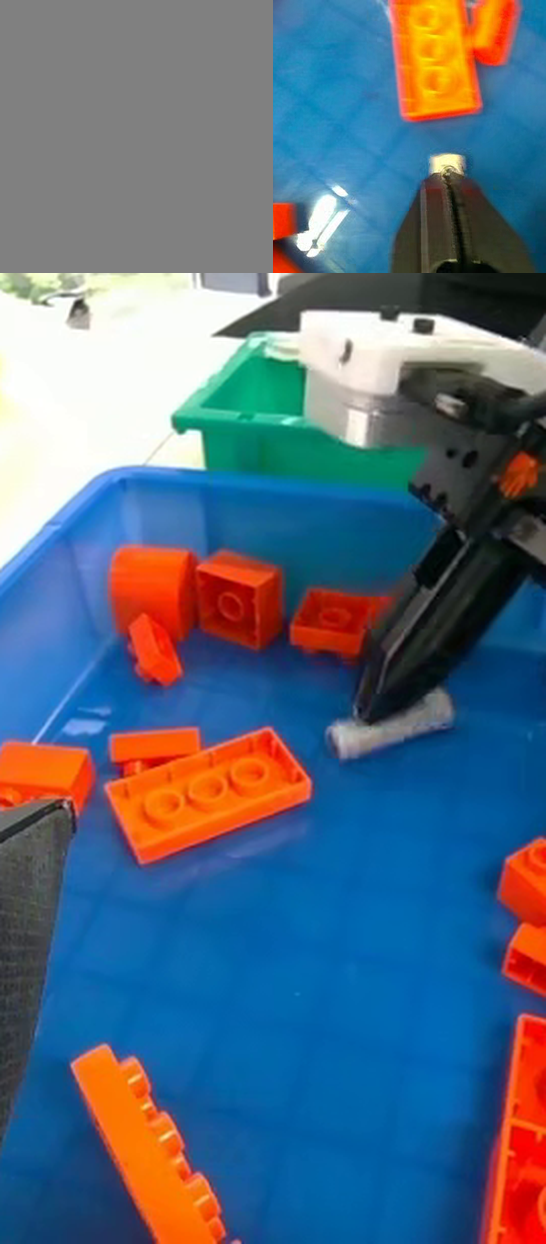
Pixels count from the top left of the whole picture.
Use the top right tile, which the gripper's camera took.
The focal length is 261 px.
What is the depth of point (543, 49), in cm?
12.8
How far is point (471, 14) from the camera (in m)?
0.13
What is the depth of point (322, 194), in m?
0.13
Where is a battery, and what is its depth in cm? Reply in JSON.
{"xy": [446, 162], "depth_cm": 12.1}
